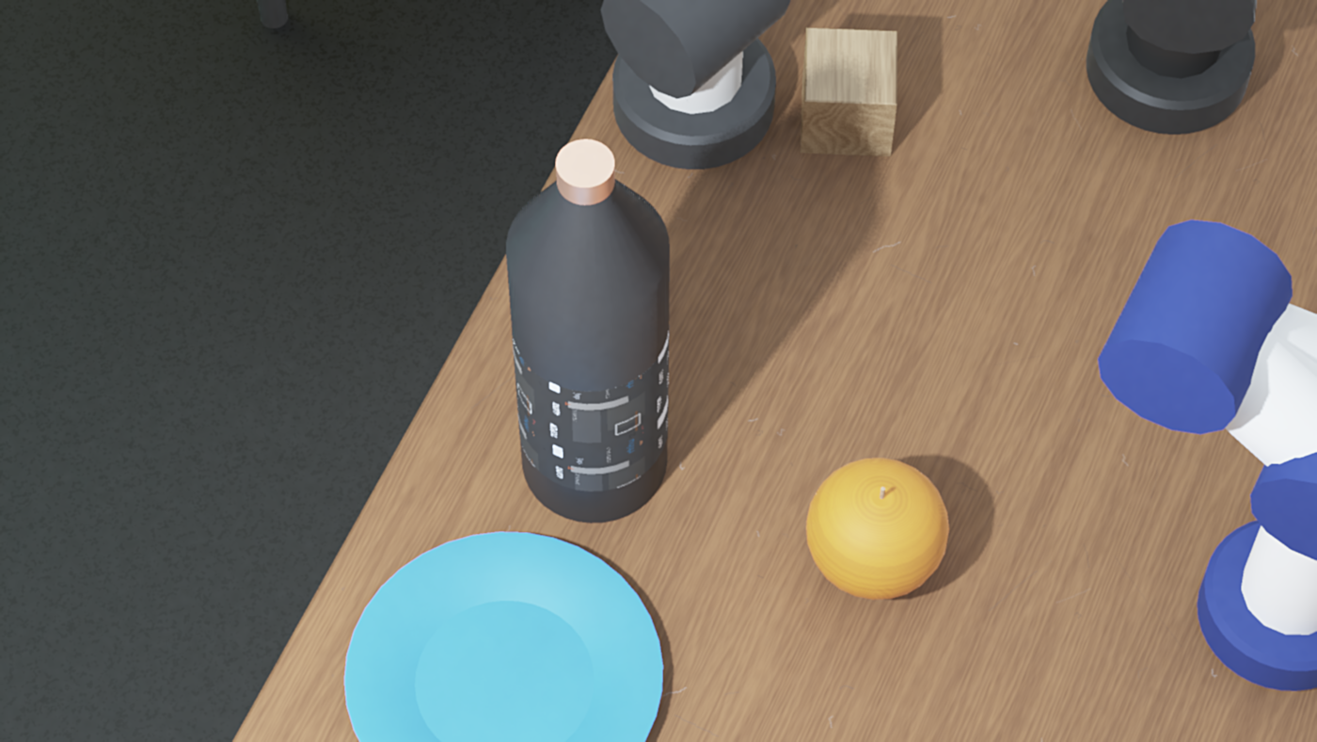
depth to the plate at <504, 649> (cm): 171
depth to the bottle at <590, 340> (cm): 158
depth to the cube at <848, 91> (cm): 185
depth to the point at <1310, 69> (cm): 193
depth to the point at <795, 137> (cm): 190
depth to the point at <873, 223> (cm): 187
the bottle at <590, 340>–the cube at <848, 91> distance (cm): 35
